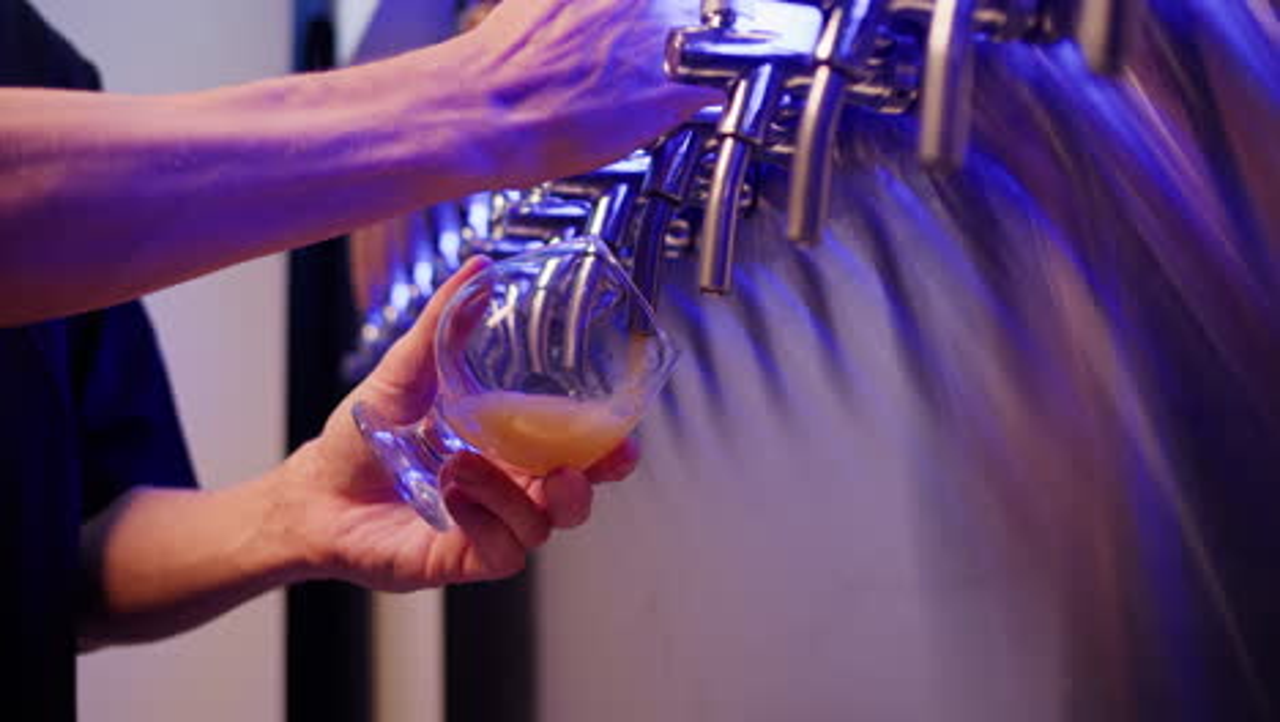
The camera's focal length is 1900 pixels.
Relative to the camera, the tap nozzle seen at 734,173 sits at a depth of 0.685 metres.
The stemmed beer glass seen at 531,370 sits 0.764 metres from the camera.
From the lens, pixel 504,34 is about 0.784 metres away.
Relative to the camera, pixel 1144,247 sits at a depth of 0.713 metres.
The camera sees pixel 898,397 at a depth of 0.827 metres.
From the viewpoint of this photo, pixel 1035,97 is 0.749 metres away.
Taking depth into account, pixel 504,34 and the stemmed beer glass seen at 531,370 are 0.141 metres apart.
